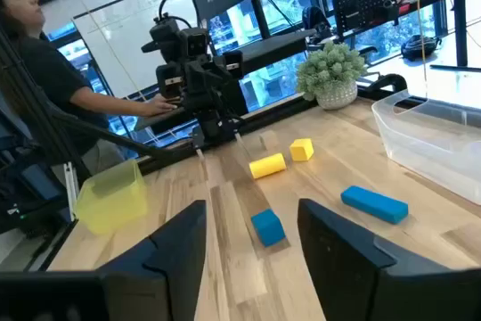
1. How far does the blue block at <387, 209> sit from the gripper fingertips? Roughly is fine.
~273 mm
